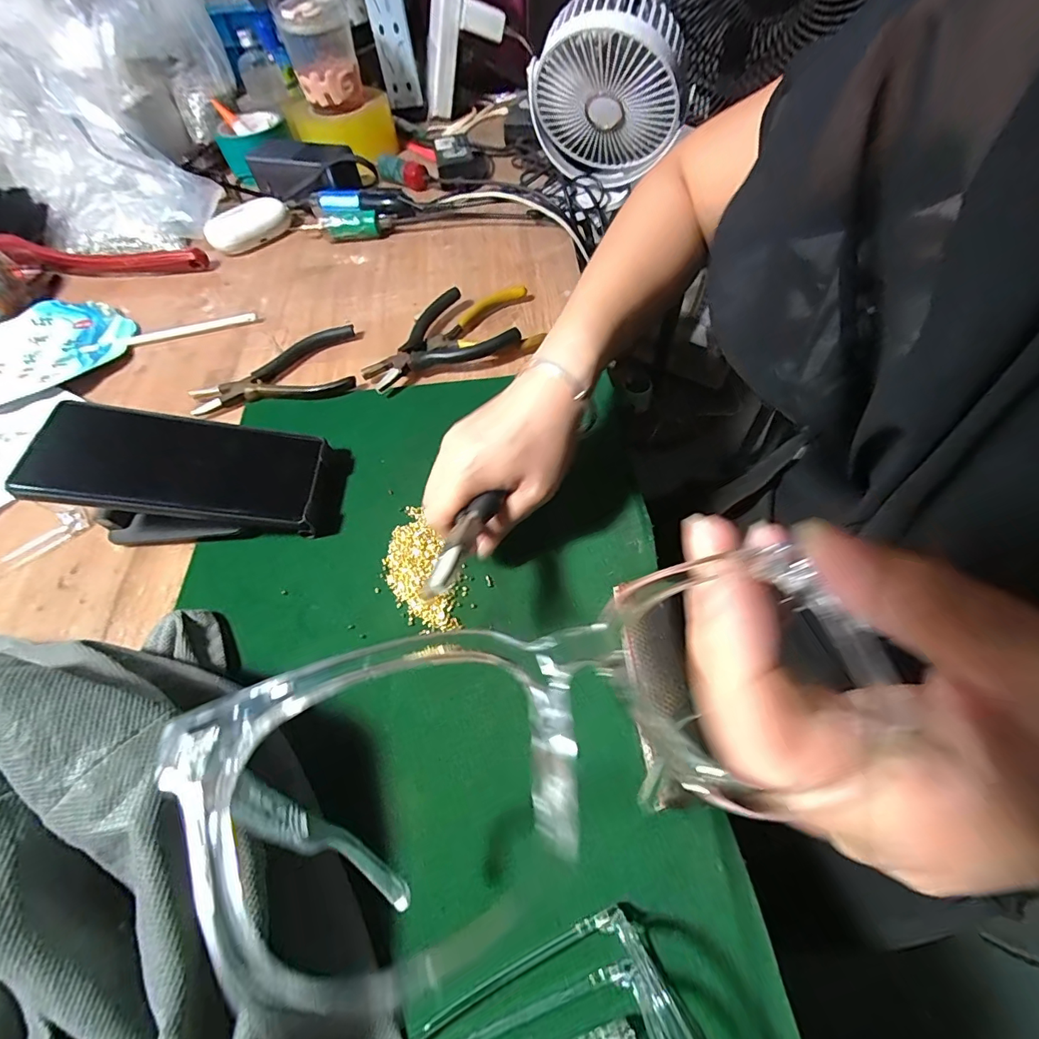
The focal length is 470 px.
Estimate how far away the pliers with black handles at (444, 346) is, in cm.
41.0
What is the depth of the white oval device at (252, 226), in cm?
53.2
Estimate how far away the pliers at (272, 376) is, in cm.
41.2
